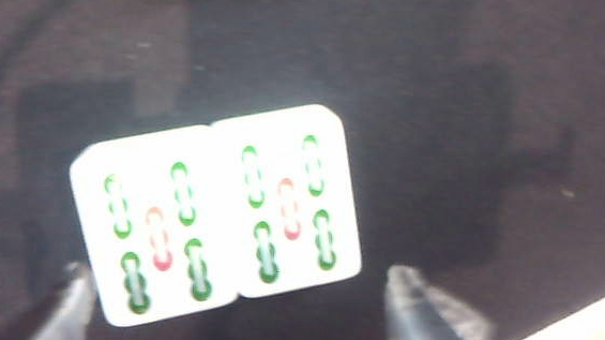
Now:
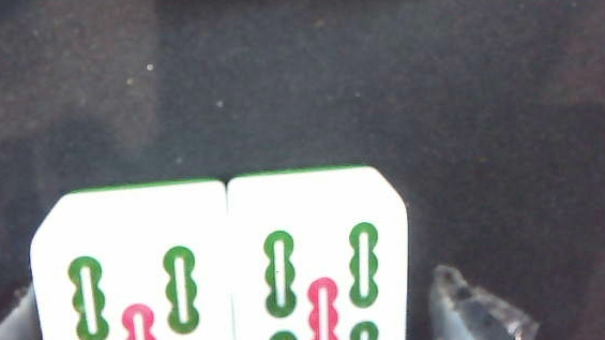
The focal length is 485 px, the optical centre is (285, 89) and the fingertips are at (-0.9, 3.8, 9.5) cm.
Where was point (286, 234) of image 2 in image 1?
[254, 147]
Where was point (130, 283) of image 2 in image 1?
[147, 191]
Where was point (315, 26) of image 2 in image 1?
[262, 3]
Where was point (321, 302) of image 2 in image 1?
[286, 196]
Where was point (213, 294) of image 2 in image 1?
[206, 195]
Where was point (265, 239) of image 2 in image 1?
[241, 153]
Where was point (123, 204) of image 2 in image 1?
[136, 142]
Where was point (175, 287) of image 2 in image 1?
[178, 192]
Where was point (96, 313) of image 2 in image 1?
[125, 216]
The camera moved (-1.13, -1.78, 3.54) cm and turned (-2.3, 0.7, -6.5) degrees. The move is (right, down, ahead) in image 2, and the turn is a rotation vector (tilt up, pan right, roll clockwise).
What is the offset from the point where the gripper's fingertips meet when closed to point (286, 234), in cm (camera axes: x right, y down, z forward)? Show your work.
Match in image 1: (254, 147)
Lens distortion: small
Corrected for the turn = (254, 147) rotated by (2.3, -0.7, 6.5) degrees = (243, 123)
Shift in y = 123 - 234 = -111 px
Pixels from centre = 123 - 89 = 34 px
Depth = (focal length * move down - pixels from centre * move ahead) / shift = (485 * (-1.78) - 34 * 3.54) / (-111) = (-863.3 - 120.36) / (-111) = -983.66 / (-111) = 8.9 cm
Right of the camera = (x - centre x) * depth / focal length = (286 - 285) * 8.9 / 485 = 0.0 cm
Down from the camera = (y - centre y) * depth / focal length = (234 - 89) * 8.9 / 485 = 2.7 cm
Offset = (right, down, depth) - fingertips = (0.0, 2.7, 8.9) - (-0.9, 3.8, 9.5) = (0.9, -1.1, -0.6) cm
Between the fingers? maybe
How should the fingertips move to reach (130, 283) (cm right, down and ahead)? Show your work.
Match in image 1: (147, 191)
Lens distortion: small
Corrected for the turn = (147, 191) rotated by (2.3, -0.7, 6.5) degrees = (132, 155)
Shift in y = 155 - 283 = -128 px
Pixels from centre = 155 - 89 = 66 px
Depth = (focal length * move down - pixels from centre * move ahead) / shift = (485 * (-1.78) - 66 * 3.54) / (-128) = (-863.3 - 233.64) / (-128) = -1096.94 / (-128) = 8.6 cm
Right of the camera = (x - centre x) * depth / focal length = (130 - 285) * 8.6 / 485 = -2.7 cm
Down from the camera = (y - centre y) * depth / focal length = (283 - 89) * 8.6 / 485 = 3.4 cm
Offset = (right, down, depth) - fingertips = (-2.7, 3.4, 8.6) - (-0.9, 3.8, 9.5) = (-1.8, -0.4, -0.9) cm
Between the fingers? yes
